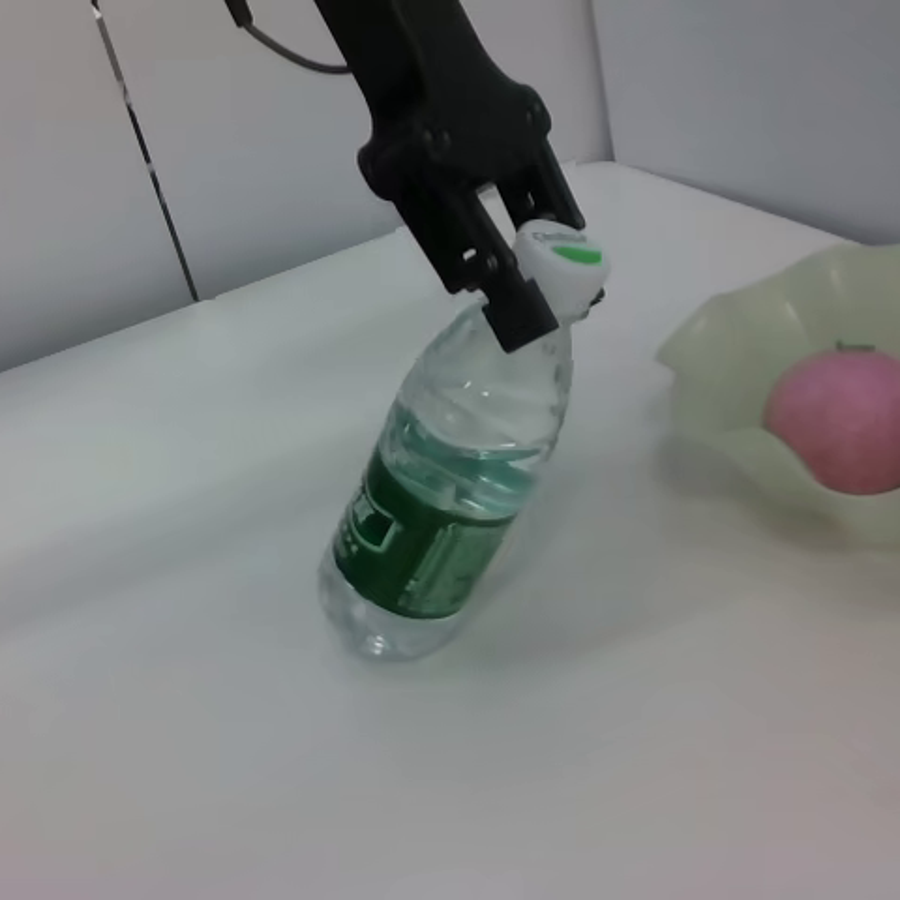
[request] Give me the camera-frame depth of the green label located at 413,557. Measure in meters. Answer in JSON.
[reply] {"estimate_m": 0.420}
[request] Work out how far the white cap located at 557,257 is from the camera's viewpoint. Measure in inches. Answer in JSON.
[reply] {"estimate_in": 14.8}
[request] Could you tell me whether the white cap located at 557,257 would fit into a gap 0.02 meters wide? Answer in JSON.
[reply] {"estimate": false}
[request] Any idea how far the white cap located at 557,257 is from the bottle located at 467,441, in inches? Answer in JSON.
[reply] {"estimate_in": 2.7}
